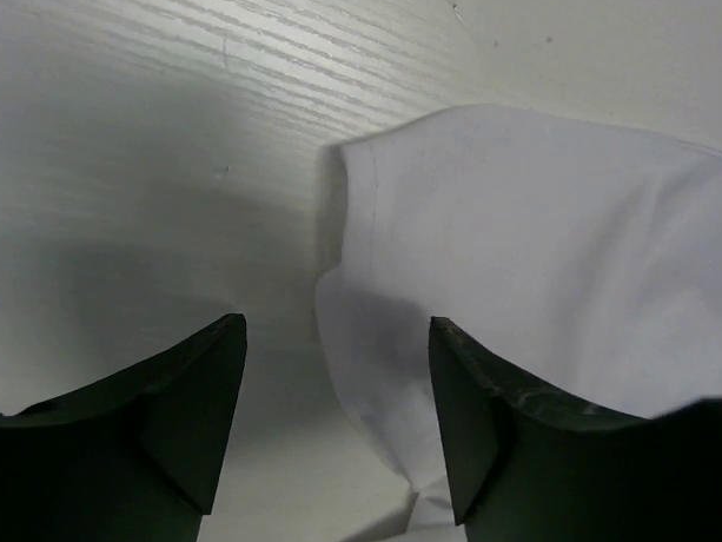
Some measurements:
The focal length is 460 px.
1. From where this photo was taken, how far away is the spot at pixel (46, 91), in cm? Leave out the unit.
11.8
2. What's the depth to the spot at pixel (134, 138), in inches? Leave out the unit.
5.0
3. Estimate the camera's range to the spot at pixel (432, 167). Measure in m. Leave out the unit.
0.159
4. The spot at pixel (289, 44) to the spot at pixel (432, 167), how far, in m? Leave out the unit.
0.060
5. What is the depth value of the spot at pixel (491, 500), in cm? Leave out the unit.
8.2
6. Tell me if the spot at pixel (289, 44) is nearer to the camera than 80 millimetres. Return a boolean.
false
